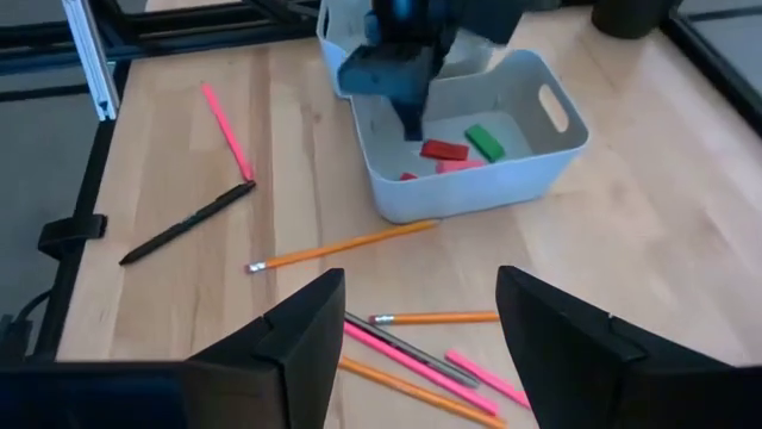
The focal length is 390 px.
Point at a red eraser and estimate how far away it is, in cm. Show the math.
Pixel: (437, 149)
Opposite edges: (421, 146), (467, 155)
Size in the image = sqrt((467 - 421)^2 + (155 - 146)^2) = 47 px
Physical size: about 4.9 cm
Depth = focal length * physical size / size in the image = 390 * 4.9 / 47 = 40.7 cm
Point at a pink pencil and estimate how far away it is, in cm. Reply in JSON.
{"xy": [355, 333], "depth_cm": 31.9}
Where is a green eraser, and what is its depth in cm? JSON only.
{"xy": [480, 137], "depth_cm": 41.9}
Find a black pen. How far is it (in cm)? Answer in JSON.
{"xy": [242, 190], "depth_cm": 39.3}
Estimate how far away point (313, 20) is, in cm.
51.3
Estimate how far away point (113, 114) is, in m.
0.454
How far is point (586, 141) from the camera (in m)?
0.319
